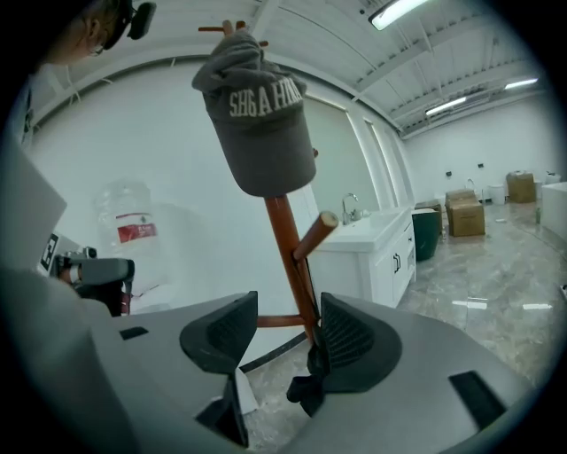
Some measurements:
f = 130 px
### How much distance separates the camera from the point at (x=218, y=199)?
715mm

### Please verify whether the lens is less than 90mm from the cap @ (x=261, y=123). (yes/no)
no

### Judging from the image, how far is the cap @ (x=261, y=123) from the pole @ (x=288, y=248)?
146mm

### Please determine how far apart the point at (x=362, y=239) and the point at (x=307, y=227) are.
472mm

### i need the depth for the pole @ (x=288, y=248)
172mm

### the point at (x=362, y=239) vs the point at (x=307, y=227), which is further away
the point at (x=307, y=227)

